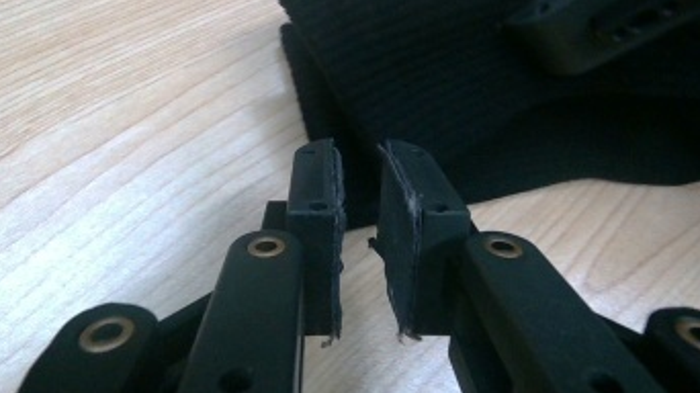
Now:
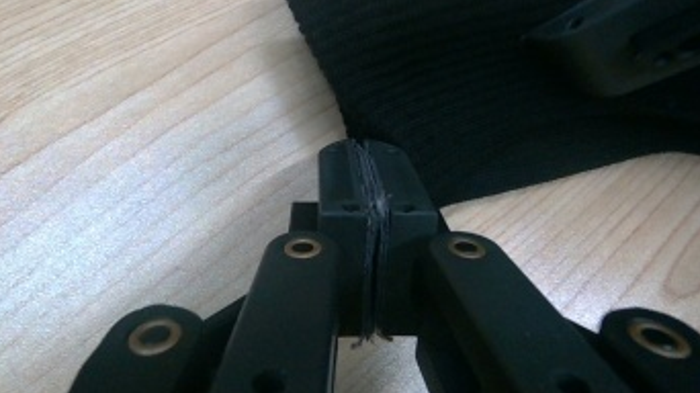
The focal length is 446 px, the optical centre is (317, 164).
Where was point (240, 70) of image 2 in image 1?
[222, 106]
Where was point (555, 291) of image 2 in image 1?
hidden
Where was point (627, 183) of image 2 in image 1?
[553, 197]
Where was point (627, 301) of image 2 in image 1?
hidden
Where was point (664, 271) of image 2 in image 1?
[584, 270]
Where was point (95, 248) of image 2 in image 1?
[96, 262]
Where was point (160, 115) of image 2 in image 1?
[153, 145]
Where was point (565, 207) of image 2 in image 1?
[502, 219]
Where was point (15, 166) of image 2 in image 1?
[24, 192]
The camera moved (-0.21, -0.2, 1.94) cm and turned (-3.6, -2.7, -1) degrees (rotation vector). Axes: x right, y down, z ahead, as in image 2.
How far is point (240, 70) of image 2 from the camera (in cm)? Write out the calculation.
In image 1: (222, 106)
Lens distortion: small
With the camera's turn undone = (222, 106) rotated by (3.6, 2.7, 1) degrees = (244, 76)
Parallax in y = 76 - 70 = 6 px, too small to triangulate
Depth by eye ≈ 12.6 cm
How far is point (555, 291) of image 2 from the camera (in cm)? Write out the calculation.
In image 1: hidden, so can't triangulate
Depth by eye ≈ 11.0 cm
